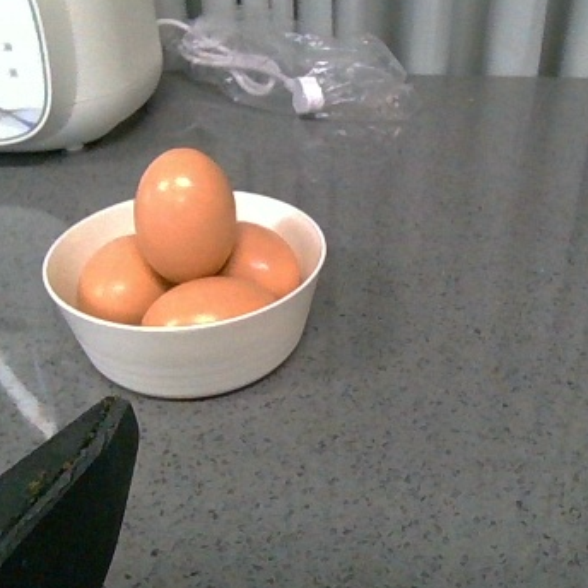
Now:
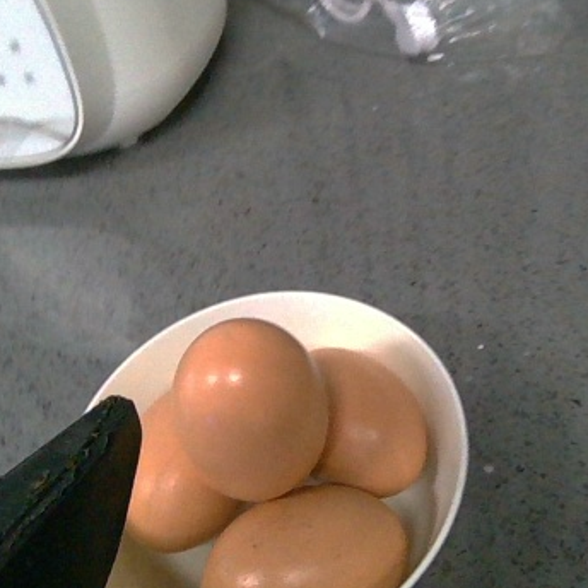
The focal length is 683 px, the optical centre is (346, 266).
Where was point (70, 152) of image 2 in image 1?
[33, 139]
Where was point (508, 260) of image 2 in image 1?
[365, 221]
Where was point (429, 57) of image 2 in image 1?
[317, 115]
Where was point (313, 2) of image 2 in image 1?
[229, 76]
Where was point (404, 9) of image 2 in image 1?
[299, 80]
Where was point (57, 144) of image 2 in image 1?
[23, 129]
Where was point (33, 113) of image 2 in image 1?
[9, 102]
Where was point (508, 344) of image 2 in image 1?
[361, 259]
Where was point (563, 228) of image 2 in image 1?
[405, 206]
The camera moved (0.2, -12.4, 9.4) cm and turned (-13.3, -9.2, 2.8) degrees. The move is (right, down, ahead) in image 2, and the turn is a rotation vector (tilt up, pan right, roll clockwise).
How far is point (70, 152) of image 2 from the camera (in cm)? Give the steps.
Same point in image 1: (33, 139)
Lens distortion: small
Without the rotation = (33, 139) rotated by (13.3, 9.2, -2.8) degrees = (132, -9)
Disparity in y = -9 − 152 = -161 px
Pixels from centre = -9 − 266 = -275 px
Depth = (focal length × move down − pixels from centre × move ahead) ÷ disparity = (683 × (-12.4) − (-275) × 9.4) ÷ (-161) = (-8469.2 − (-2585)) ÷ (-161) = -5884.2 ÷ (-161) = 36.5 cm
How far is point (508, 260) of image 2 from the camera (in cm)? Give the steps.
Same point in image 1: (365, 221)
Lens distortion: small
Without the rotation = (365, 221) rotated by (13.3, 9.2, -2.8) degrees = (474, 50)
Disparity in y = 50 − 260 = -210 px
Pixels from centre = 50 − 266 = -216 px
Depth = (focal length × move down − pixels from centre × move ahead) ÷ disparity = (683 × (-12.4) − (-216) × 9.4) ÷ (-210) = (-8469.2 − (-2030.4)) ÷ (-210) = -6438.8 ÷ (-210) = 30.7 cm
